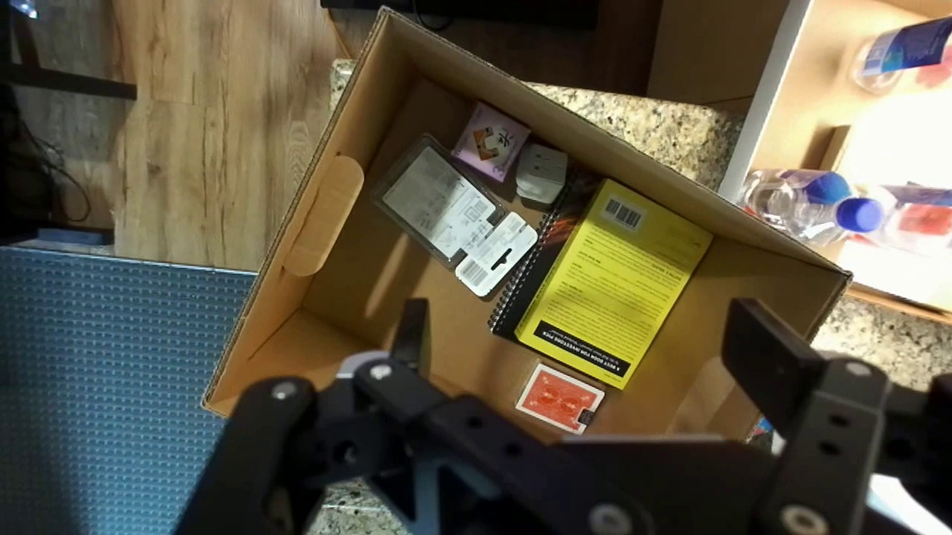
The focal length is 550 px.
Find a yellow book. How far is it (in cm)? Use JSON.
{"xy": [613, 282], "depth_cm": 61.9}
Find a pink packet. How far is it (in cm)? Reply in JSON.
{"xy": [491, 141], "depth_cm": 56.0}
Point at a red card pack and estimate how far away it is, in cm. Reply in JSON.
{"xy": [560, 397], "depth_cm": 67.2}
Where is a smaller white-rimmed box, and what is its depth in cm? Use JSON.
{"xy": [766, 100], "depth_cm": 60.1}
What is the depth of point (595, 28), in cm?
139.4
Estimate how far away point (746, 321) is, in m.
0.148
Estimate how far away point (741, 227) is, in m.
0.460
